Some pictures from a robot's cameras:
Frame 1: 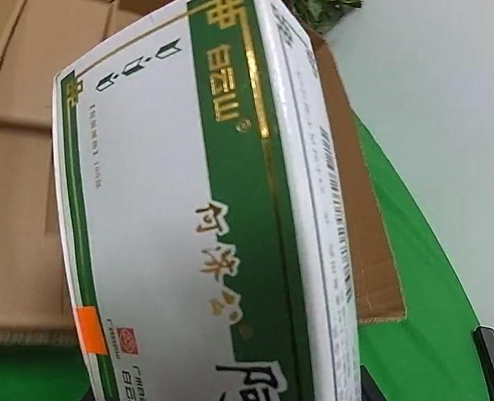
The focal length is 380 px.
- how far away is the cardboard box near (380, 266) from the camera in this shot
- 334 mm
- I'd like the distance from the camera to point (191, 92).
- 72 mm
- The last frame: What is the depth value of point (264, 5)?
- 68 mm
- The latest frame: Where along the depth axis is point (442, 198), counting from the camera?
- 725 mm
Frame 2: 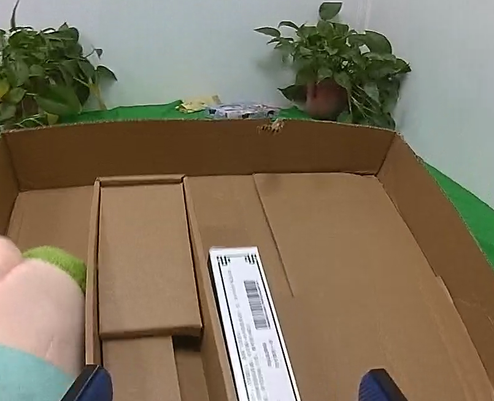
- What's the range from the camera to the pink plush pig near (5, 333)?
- 162 mm
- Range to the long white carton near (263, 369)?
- 203 mm
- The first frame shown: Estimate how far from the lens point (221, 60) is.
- 70 mm
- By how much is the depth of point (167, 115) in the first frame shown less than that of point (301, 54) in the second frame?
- 964 mm
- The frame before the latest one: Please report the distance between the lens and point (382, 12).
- 920 mm
